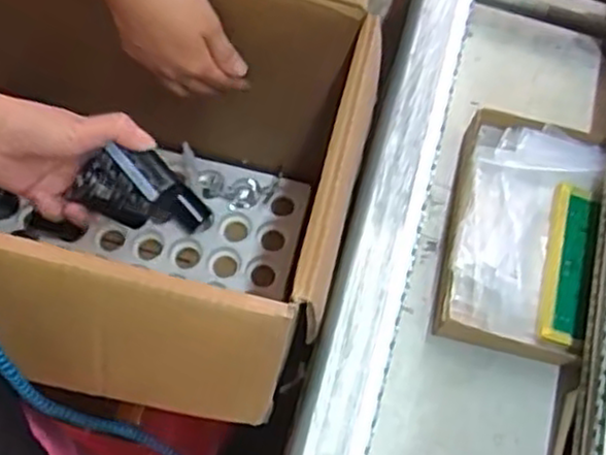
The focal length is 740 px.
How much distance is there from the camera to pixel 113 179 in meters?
0.517

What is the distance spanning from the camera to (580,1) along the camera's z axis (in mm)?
754

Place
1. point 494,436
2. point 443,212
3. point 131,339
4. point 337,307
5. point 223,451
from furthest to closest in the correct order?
point 223,451 → point 443,212 → point 494,436 → point 337,307 → point 131,339

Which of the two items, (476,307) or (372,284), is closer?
(372,284)

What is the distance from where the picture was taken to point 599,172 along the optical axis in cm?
66.3

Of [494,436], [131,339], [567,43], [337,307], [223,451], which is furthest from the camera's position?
[223,451]

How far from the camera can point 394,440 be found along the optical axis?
612mm

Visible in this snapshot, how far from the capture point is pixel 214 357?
48.6 centimetres

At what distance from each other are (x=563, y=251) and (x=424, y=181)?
0.549 feet

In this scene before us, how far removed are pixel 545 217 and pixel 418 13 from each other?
0.218 metres

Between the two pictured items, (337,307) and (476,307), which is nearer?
(337,307)

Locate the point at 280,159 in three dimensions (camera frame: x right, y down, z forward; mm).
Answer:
(-23, -72, 780)

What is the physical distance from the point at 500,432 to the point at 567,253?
0.169 meters

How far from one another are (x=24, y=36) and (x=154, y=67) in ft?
0.661

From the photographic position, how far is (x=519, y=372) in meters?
0.637

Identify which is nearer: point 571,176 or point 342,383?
point 342,383

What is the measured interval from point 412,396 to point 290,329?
0.201 m

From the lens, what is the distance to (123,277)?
1.528 feet

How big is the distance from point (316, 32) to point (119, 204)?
0.676 ft

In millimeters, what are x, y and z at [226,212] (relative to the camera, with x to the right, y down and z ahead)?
(-84, -17, 819)

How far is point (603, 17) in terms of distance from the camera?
0.745 m

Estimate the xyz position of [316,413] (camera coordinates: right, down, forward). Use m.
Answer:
(0.010, 0.126, 0.509)

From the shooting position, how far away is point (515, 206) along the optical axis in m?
0.661
